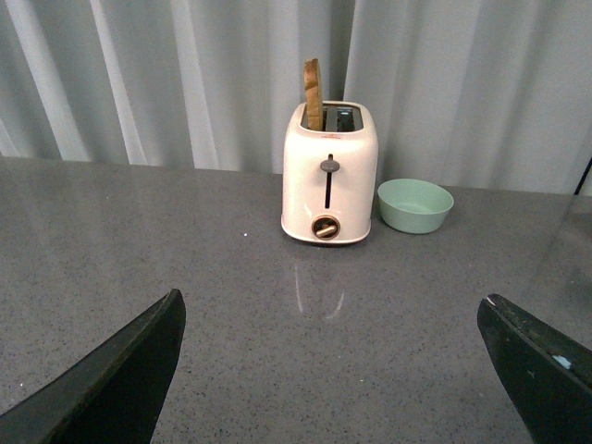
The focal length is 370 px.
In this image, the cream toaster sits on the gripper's right.
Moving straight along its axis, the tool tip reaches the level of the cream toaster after 0.36 metres.
